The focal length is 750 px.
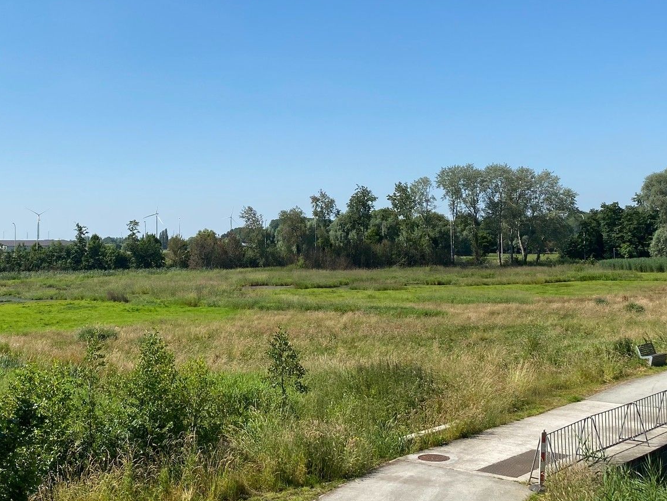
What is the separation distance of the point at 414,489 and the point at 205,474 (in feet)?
11.9

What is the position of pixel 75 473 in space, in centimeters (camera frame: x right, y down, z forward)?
(-478, 410, 1393)

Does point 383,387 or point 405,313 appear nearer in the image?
point 383,387

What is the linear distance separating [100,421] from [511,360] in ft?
54.1

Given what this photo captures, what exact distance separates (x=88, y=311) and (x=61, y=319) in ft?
22.8

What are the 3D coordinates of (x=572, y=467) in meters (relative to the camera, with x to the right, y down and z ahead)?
(3.96, 3.61, 13.49)

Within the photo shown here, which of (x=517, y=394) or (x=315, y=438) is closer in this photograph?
(x=315, y=438)

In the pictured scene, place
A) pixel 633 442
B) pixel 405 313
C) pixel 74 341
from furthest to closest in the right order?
pixel 405 313
pixel 74 341
pixel 633 442

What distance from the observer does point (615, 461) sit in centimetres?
1526

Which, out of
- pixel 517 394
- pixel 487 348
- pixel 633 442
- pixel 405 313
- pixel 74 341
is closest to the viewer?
pixel 633 442

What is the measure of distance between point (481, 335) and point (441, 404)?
20.5 m

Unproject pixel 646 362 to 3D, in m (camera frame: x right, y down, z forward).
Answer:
(10.95, 3.88, 28.22)

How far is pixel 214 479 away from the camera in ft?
44.0

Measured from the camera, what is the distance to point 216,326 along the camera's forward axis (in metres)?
45.4

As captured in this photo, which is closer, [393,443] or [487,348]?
[393,443]

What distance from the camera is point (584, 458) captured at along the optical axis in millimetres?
14145

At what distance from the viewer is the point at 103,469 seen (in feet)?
45.5

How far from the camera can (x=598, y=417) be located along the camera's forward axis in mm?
19288

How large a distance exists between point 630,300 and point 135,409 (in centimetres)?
5205

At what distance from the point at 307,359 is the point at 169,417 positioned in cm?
1236

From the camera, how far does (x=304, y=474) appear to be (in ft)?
45.6

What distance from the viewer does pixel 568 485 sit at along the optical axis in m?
12.4

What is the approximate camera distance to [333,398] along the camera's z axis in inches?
717
